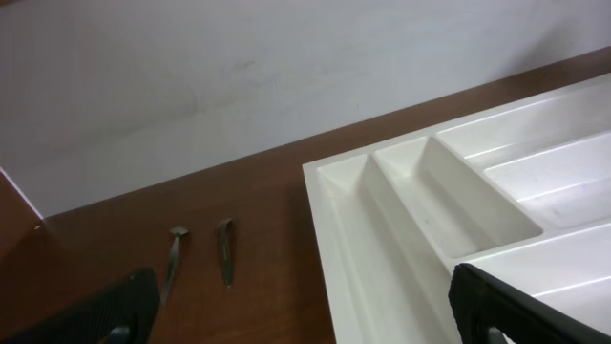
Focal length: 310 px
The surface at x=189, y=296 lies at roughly 14 in from the camera.
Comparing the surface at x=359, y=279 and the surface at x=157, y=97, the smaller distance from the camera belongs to the surface at x=359, y=279.
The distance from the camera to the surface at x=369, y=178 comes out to 16 in.
